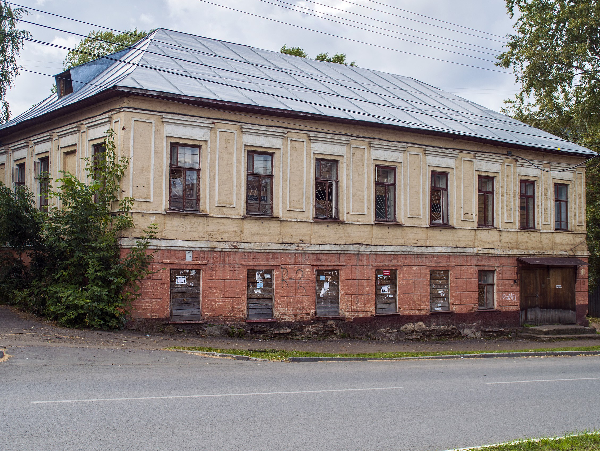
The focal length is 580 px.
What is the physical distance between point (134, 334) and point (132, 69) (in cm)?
789

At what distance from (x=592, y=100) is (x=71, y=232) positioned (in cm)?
2635

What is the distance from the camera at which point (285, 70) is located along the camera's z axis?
75.7 ft

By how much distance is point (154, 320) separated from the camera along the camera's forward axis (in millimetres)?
16113

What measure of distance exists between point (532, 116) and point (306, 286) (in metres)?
22.5

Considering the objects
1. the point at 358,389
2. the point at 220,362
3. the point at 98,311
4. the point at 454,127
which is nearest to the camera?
the point at 358,389

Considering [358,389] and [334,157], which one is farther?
[334,157]

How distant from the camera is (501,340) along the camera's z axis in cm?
2245

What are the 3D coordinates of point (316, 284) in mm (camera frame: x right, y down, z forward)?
(553, 1938, 19093)

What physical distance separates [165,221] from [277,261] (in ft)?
12.4

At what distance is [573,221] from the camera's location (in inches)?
1006

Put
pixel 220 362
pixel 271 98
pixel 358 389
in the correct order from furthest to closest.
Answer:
1. pixel 271 98
2. pixel 220 362
3. pixel 358 389

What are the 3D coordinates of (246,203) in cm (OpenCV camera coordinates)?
(-165, -70, 1791)

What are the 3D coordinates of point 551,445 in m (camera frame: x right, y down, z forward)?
(2.83, 2.48, 6.50)

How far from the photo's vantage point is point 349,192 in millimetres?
19846

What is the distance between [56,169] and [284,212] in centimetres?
778

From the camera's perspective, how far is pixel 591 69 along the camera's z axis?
29795mm

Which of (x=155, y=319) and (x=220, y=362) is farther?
(x=155, y=319)

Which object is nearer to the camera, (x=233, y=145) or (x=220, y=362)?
(x=220, y=362)

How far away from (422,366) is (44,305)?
1093 cm

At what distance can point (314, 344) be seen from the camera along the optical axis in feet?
57.8

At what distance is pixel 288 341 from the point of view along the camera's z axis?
17735 millimetres

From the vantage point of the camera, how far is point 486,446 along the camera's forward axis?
6.31m
